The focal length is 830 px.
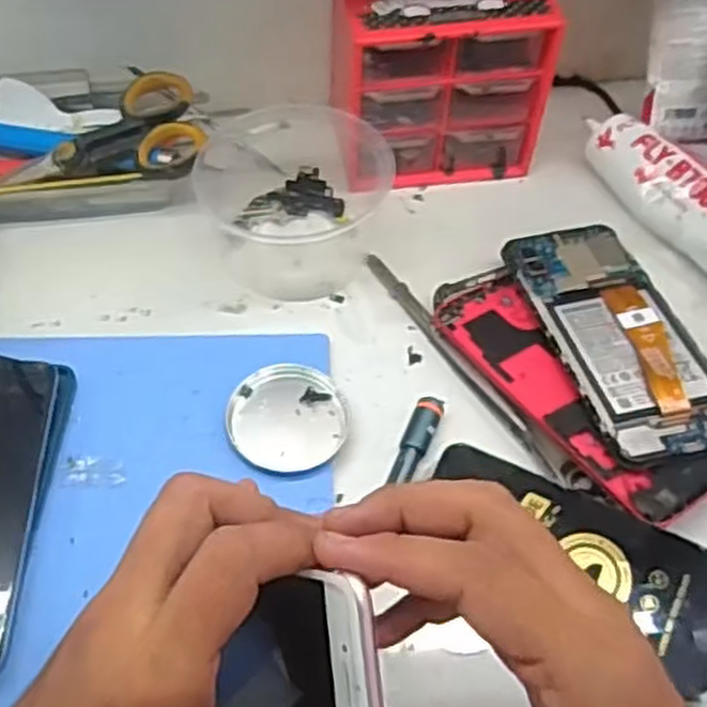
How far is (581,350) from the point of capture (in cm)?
46.0

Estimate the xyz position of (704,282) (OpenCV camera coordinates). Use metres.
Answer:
(0.208, -0.043, 0.520)

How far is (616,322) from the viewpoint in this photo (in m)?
0.47

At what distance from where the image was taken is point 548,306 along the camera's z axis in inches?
18.99

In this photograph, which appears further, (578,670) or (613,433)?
(613,433)

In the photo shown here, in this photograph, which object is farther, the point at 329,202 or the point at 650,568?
the point at 329,202

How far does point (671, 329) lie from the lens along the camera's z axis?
0.47 meters

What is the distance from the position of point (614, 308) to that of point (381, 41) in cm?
20.0

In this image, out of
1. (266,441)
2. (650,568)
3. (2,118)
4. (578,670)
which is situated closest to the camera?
(578,670)

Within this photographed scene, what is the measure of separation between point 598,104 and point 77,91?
378 mm

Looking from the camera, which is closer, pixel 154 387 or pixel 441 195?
pixel 154 387

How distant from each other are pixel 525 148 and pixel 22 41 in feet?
1.14

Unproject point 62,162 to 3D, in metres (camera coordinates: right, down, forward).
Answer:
(-0.183, -0.121, 0.506)

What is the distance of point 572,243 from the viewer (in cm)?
51.6

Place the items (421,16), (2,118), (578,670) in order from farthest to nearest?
(2,118), (421,16), (578,670)

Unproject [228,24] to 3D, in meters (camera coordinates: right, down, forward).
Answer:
(-0.085, -0.223, 0.550)

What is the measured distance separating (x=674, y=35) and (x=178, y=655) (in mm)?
497

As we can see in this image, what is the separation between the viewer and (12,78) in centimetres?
54.7

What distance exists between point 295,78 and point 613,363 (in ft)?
0.96

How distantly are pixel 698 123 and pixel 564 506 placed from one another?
11.94 inches

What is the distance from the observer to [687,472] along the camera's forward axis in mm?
426

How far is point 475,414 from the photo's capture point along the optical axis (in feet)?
1.52

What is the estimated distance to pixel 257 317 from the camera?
1.639 ft
